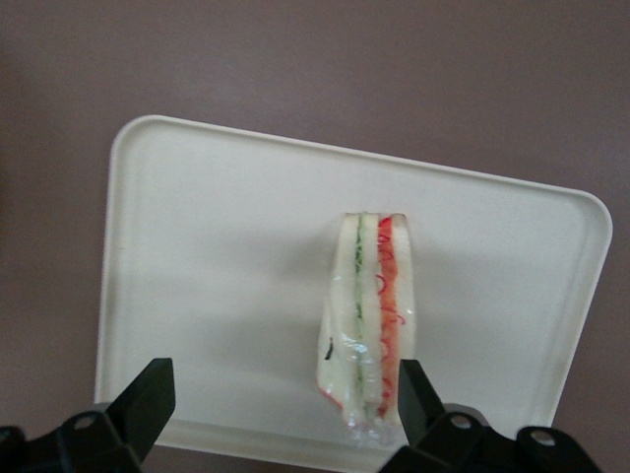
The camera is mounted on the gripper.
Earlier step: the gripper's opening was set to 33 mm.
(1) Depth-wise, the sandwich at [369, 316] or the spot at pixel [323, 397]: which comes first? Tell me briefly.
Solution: The sandwich at [369, 316].
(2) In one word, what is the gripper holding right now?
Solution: Nothing
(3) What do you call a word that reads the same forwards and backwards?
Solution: A palindrome
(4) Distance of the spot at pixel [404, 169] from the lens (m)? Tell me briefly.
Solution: Approximately 0.288 m.
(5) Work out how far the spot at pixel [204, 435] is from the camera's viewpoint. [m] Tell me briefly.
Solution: About 0.327 m.
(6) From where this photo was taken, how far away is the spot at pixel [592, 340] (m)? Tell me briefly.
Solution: Estimated at 0.316 m.
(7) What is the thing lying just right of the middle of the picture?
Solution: It looks like a sandwich in clear plastic wrap.
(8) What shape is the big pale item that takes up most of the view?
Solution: It is a rectangle with rounded corners.
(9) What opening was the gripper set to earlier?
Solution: The gripper's opening was set to 33 mm.
